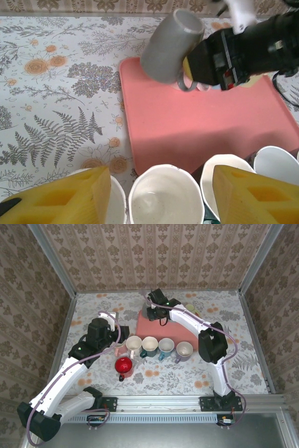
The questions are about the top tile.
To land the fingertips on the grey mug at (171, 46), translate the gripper 1.7 centimetres right, 1.9 centimetres up and 22.4 centimetres forward.
